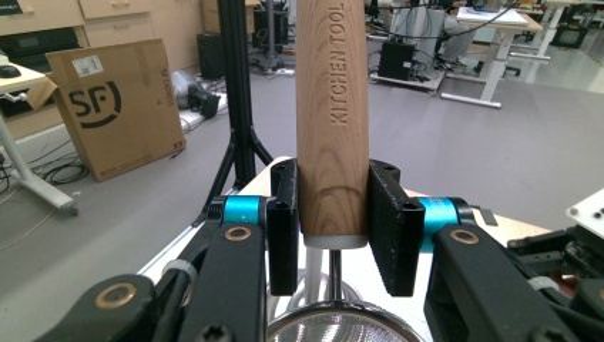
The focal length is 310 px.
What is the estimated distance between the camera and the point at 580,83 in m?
3.63

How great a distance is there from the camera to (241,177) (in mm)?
1529

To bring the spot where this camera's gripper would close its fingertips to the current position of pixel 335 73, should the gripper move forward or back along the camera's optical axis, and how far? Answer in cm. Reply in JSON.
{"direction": "back", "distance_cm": 2.6}

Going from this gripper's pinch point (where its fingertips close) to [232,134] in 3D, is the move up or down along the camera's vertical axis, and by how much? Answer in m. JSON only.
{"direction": "up", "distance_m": 0.175}

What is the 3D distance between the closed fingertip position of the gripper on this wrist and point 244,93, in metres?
1.29

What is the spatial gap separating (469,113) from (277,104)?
1719 millimetres

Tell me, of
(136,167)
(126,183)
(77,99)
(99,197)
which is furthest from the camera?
(136,167)

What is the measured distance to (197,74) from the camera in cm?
308.1

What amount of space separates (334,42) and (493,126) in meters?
2.92

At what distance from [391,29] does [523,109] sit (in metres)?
1.56

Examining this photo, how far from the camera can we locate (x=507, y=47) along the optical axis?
105.35 inches

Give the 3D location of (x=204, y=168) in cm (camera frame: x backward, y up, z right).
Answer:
(-178.8, 1.3, -56.6)

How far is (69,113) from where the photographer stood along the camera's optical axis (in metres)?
1.42

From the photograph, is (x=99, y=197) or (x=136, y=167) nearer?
(x=99, y=197)

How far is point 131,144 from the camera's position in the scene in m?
1.67

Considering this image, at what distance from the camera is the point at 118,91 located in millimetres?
1516

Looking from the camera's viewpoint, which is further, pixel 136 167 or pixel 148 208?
pixel 136 167

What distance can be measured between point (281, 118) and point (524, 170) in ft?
5.70

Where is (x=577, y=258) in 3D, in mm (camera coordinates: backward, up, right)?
(-297, -85, 266)

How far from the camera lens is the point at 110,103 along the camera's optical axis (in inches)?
59.33

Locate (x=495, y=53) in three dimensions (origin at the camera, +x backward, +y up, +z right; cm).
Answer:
(-287.3, 110.3, 180.4)

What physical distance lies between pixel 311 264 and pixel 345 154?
0.865ft

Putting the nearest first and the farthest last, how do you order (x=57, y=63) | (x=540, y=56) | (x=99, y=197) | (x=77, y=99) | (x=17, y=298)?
1. (x=17, y=298)
2. (x=57, y=63)
3. (x=77, y=99)
4. (x=99, y=197)
5. (x=540, y=56)

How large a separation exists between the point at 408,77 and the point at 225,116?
1.97m

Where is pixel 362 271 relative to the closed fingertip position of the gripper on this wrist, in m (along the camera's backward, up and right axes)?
(-0.340, -0.140, 0.079)

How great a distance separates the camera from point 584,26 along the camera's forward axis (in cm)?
468.8

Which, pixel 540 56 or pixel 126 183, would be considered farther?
pixel 540 56
